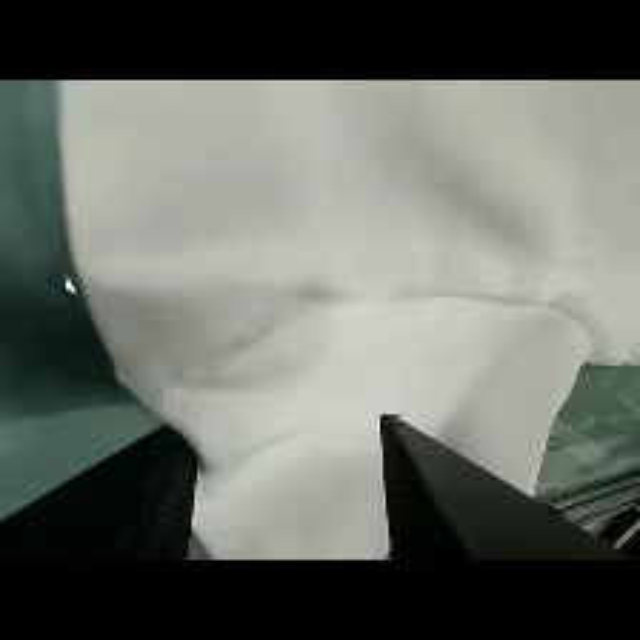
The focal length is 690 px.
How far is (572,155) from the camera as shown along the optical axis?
0.20 meters

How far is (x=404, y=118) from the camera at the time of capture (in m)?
0.16

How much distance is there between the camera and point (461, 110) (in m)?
0.17

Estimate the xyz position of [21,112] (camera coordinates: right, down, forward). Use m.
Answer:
(-0.047, -0.037, 0.116)

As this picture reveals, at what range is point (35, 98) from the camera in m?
0.12

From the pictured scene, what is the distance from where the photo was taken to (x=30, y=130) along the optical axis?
11.8cm

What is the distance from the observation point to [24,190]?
4.88 inches

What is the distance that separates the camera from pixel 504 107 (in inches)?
6.83

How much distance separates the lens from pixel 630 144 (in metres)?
0.21

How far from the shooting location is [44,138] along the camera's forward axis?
0.394 ft
